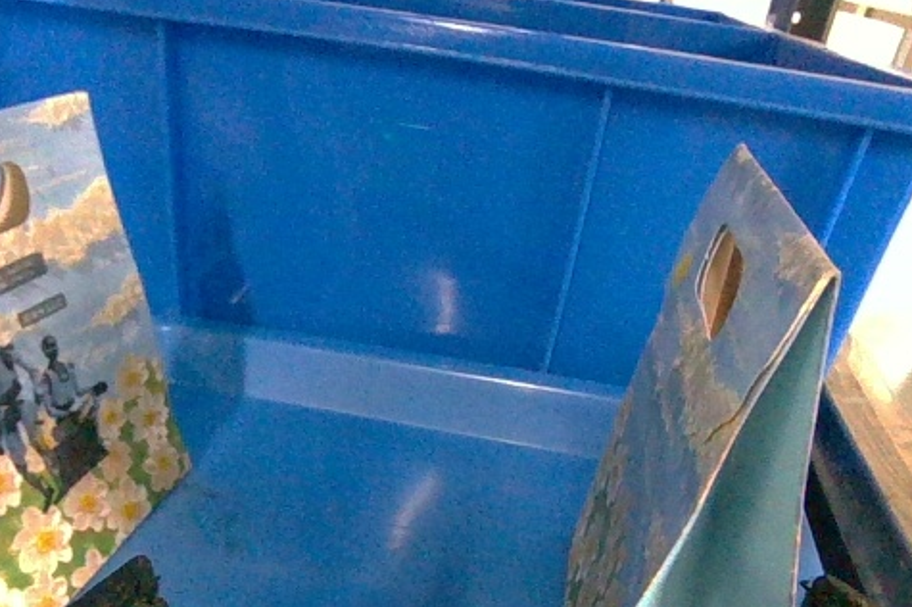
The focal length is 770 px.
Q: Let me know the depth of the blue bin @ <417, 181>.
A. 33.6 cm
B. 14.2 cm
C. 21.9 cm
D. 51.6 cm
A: A
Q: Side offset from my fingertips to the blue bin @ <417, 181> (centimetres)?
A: Left 1.3 cm
